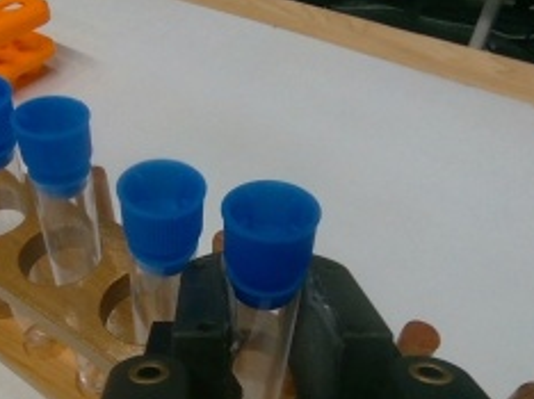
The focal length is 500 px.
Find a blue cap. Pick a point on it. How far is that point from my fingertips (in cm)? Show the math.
Where the fingertips would meet: pixel (250, 299), depth ≈ 11.2 cm
Blue cap: pixel (160, 188), depth ≈ 7.7 cm
Ahead = object depth − fingertip depth = 7.7 − 11.2 = -3.5 cm
Right of the fingertips ≈ -1.7 cm
Down from the fingertips ≈ -1.9 cm
Straight-line distance = √(ahead² + right² + down²) = √((-3.5)² + (-1.7)² + (-1.9)²) = 4.3 cm
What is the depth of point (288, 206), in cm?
7.2
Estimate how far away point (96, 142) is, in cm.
30.7
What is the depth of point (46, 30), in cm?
40.4
